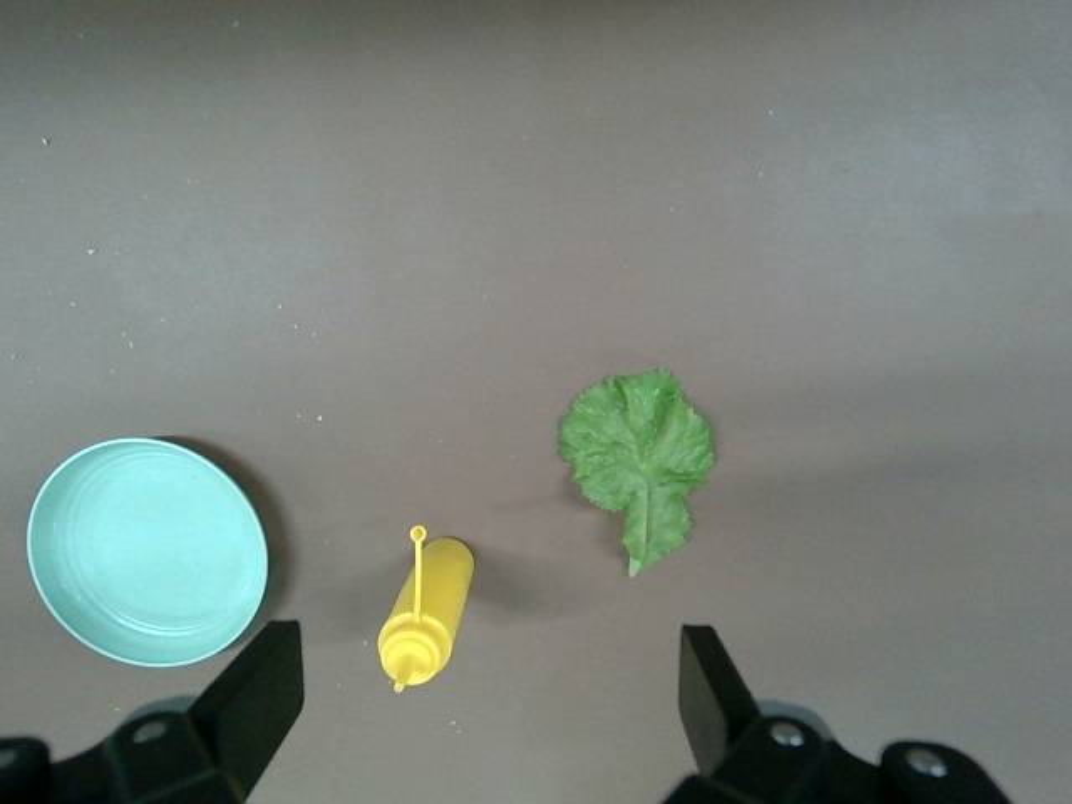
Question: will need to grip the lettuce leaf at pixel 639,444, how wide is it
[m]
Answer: 0.113

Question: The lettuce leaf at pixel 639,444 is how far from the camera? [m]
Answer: 0.516

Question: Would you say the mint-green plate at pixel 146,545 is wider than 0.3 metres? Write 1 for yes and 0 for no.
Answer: 0

